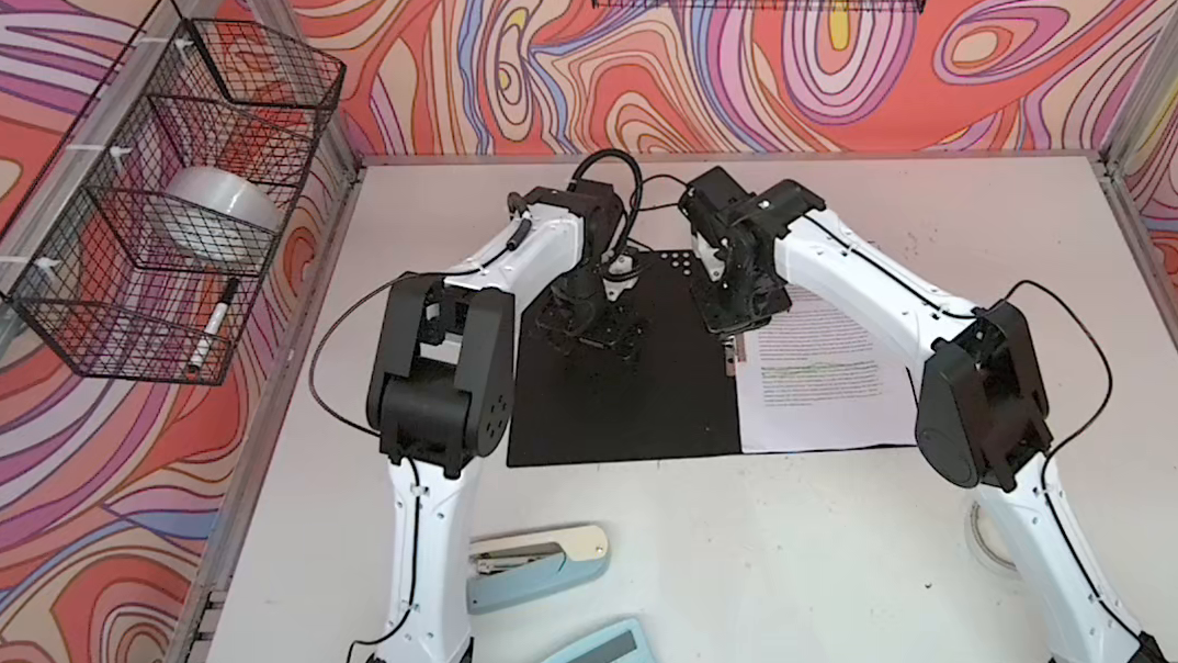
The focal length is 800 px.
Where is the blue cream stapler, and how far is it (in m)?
(516, 569), 0.819 m
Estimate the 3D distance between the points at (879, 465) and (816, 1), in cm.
60.9
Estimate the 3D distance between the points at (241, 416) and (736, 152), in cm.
77.5
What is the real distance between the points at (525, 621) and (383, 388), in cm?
37.3
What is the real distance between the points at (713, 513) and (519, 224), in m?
0.405
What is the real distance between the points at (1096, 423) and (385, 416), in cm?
53.3
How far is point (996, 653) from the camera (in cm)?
80.7
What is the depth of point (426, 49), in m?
1.129
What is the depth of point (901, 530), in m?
0.877
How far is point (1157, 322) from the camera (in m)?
1.059
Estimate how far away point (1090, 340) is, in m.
0.626
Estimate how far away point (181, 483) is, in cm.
87.1
